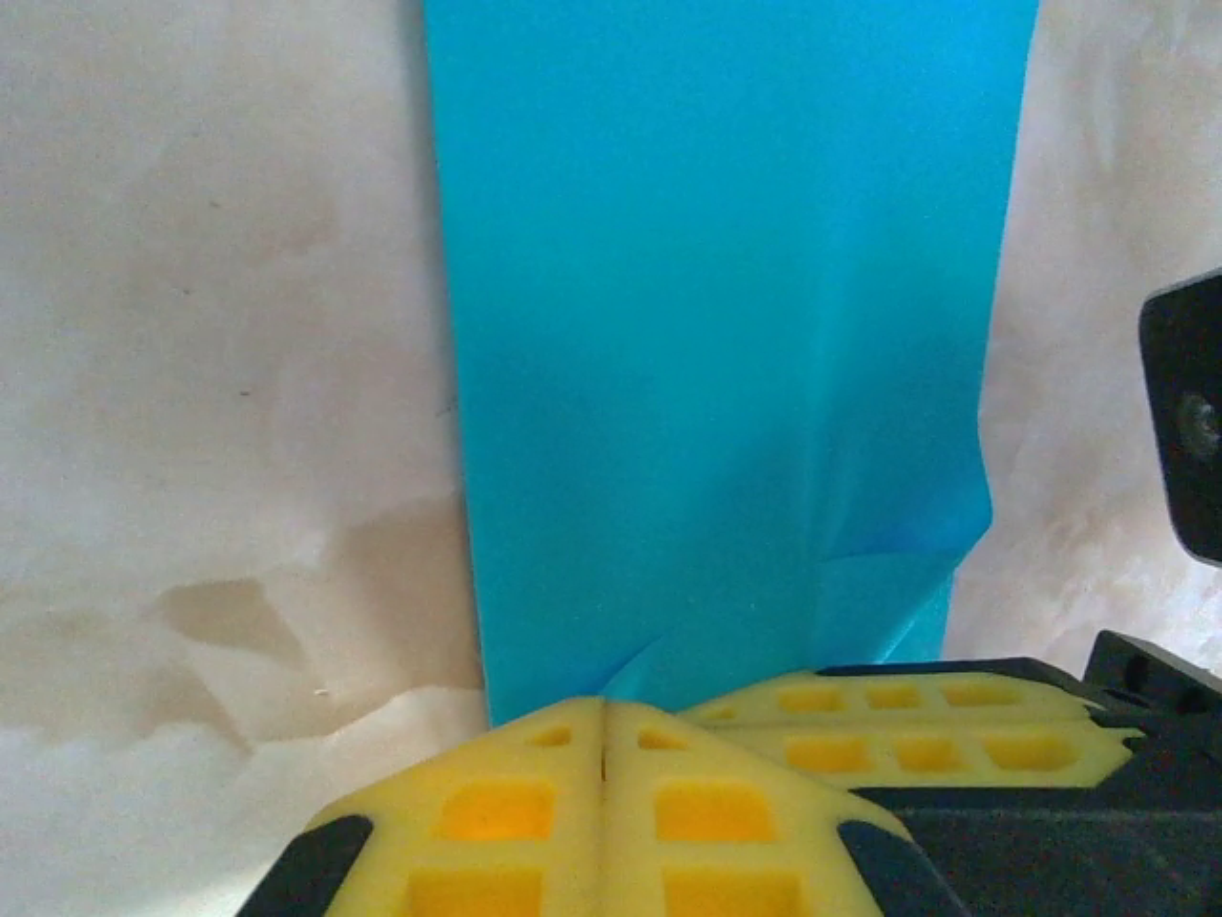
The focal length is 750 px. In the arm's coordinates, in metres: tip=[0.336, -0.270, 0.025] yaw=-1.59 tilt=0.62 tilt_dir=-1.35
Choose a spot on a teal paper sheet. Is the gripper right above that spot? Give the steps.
Teal paper sheet: at (722, 211)
Where the gripper would land: (567, 702)
Gap right in the image ≈ 0.022 m
Gap up in the image ≈ 0.062 m
Image right, in the arm's axes = (cos(yaw), sin(yaw)) = (cos(-1.59), sin(-1.59)) = (-0.019, -1.000)
Image up, in the arm's axes = (-sin(yaw), cos(yaw)) = (1.000, -0.019)
Move = gap right * image right + gap up * image up = 0.022 * (-0.019, -1.000) + 0.062 * (1.000, -0.019) = (0.062, -0.023) m
New position = tip + move = (0.336, -0.270) + (0.062, -0.023) = (0.398, -0.293) m
Distance to move = sqrt(0.062^2 + (-0.023)^2) = 0.066 m
Lined up (within 0.02 m)? 0.066 >= 0.02, so no
